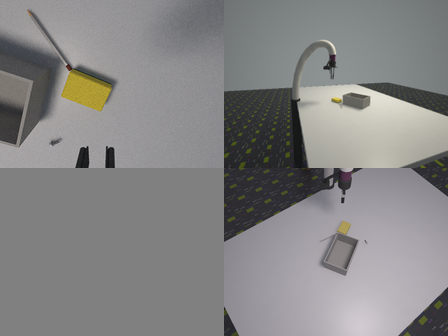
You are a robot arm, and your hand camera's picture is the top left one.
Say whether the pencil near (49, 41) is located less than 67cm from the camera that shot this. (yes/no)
Yes
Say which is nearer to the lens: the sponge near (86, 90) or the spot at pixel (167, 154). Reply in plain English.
Looking at the sponge near (86, 90) and the spot at pixel (167, 154), the camera sits closer to the sponge near (86, 90).
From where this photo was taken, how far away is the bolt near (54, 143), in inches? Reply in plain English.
In this image, the depth of the bolt near (54, 143) is roughly 15.1in.
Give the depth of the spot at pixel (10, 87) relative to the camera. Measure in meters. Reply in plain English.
The camera sees the spot at pixel (10, 87) at a depth of 0.341m.
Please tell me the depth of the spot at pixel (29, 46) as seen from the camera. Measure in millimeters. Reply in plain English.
The distance from the camera to the spot at pixel (29, 46) is 317mm.
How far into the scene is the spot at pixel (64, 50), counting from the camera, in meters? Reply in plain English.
Measured from the camera, the spot at pixel (64, 50) is 0.320m away.
